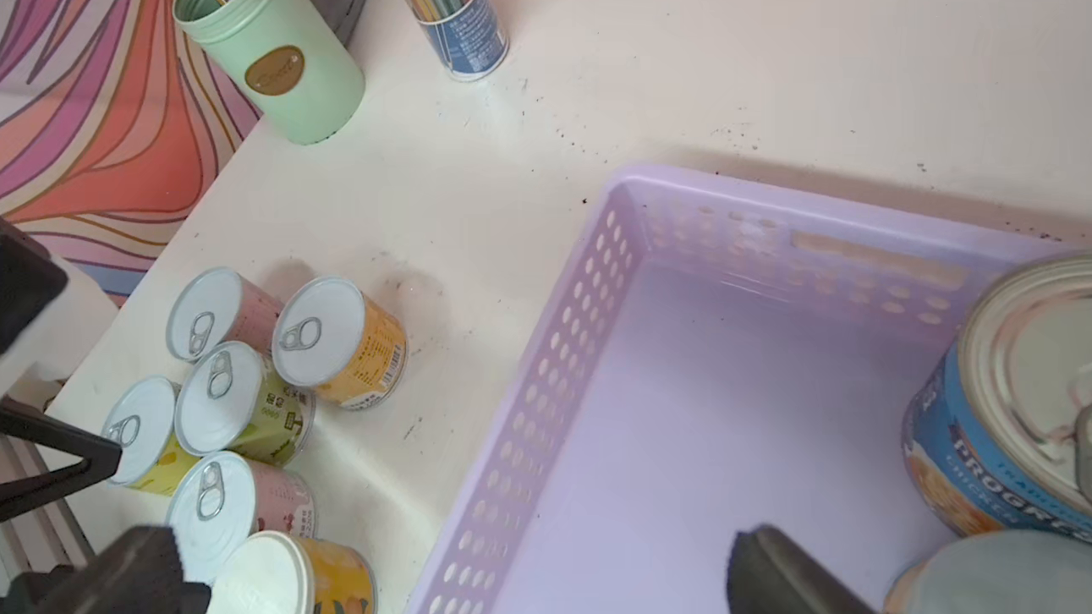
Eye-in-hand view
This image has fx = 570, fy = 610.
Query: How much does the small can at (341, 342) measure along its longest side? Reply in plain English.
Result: 95 millimetres.
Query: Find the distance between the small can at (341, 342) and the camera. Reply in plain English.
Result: Maybe 382 millimetres.
